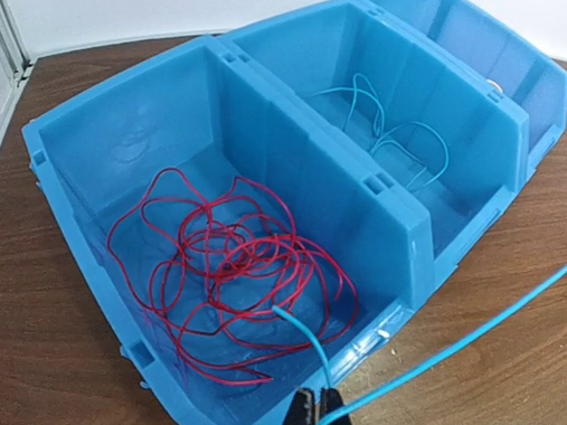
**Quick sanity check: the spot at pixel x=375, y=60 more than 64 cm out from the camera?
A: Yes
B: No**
B

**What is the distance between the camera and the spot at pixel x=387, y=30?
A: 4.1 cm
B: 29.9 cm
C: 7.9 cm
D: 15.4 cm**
B

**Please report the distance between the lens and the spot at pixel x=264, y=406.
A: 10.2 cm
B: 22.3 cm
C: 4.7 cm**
B

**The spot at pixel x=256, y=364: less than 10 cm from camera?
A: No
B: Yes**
A

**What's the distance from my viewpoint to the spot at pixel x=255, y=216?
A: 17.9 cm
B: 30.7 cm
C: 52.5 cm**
B

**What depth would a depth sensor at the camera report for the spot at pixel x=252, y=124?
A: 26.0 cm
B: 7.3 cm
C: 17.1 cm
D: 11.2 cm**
A

